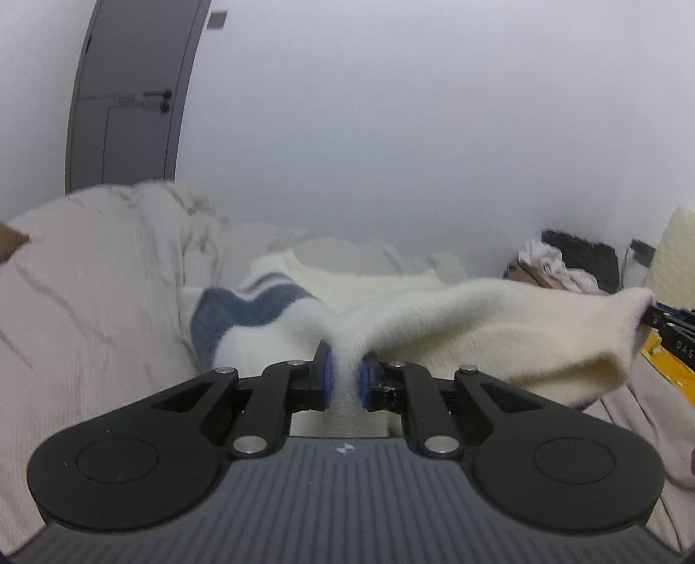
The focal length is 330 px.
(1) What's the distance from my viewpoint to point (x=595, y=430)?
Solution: Roughly 5.2 cm.
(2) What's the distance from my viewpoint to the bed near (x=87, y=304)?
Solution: Roughly 42.5 cm.
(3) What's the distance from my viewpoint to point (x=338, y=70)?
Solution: Roughly 112.9 cm.
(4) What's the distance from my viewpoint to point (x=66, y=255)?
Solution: Roughly 52.2 cm.
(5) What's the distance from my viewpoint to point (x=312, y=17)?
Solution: Roughly 103.8 cm.
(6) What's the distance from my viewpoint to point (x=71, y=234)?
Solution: Roughly 61.4 cm.
